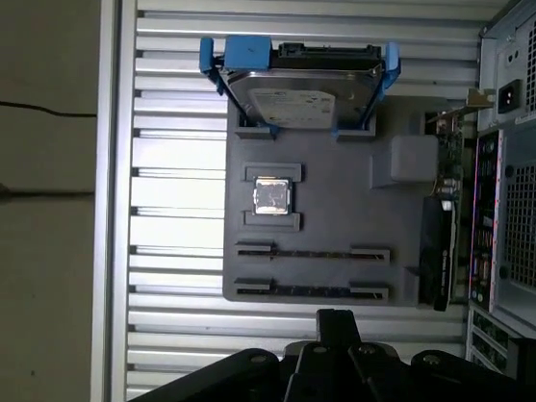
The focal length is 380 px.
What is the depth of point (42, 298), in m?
1.17
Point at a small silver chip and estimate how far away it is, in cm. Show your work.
Position in the image: (272, 190)
Edges: (253, 196), (291, 196)
Span in pixels = 291 - 253 = 38 px
Physical span ≈ 3.5 cm
Depth = focal length × physical span / span in pixels = 380 × 3.5 / 38 = 35.0 cm
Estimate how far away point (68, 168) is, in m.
1.16
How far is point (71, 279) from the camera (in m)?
1.17
